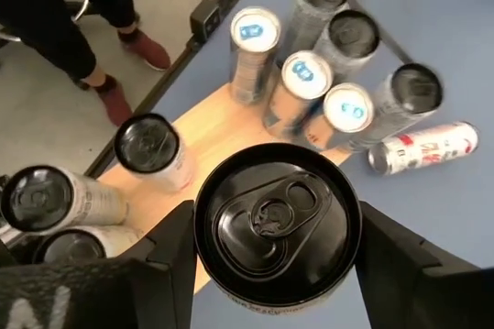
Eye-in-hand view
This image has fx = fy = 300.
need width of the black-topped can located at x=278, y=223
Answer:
Around 0.052 m
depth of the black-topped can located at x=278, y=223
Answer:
Around 0.091 m
